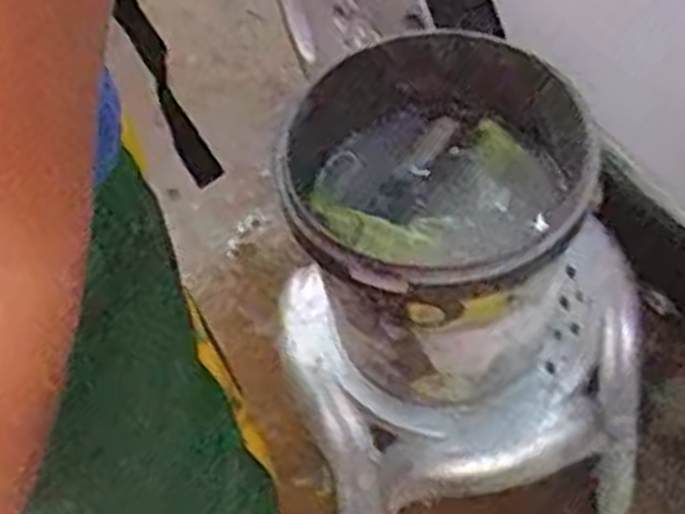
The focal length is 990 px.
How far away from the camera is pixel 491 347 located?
29.16 inches

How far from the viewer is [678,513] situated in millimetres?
1181

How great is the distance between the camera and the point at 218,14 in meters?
1.64

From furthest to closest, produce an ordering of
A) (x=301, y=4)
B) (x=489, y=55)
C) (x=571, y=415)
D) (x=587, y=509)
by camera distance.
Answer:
(x=301, y=4) > (x=587, y=509) > (x=571, y=415) > (x=489, y=55)

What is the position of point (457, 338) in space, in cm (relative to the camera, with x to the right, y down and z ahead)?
(8.5, 6.1, 73.0)

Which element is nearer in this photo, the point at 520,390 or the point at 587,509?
the point at 520,390

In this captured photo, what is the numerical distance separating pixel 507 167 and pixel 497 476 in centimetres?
25.6

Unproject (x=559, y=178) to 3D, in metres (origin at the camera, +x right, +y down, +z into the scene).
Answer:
(0.168, -0.060, 0.753)

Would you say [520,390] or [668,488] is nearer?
[520,390]

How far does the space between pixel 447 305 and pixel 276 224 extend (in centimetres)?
77.2

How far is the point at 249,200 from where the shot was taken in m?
1.45

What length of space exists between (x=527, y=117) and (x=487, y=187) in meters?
0.07

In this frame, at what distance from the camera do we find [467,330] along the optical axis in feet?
2.30

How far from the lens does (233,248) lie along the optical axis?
144.3cm

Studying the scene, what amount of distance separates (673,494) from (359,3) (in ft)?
2.34

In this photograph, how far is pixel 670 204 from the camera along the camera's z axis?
85.3 centimetres

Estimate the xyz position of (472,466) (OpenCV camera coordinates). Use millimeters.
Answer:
(107, 172, 813)

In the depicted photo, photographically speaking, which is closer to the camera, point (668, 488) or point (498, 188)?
point (498, 188)

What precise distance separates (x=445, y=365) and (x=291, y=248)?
690mm

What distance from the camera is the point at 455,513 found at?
1.19 m

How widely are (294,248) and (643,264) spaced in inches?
23.07

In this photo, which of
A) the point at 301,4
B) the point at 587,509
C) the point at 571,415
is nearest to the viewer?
the point at 571,415

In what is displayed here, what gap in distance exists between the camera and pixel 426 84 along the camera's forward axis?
2.615 feet
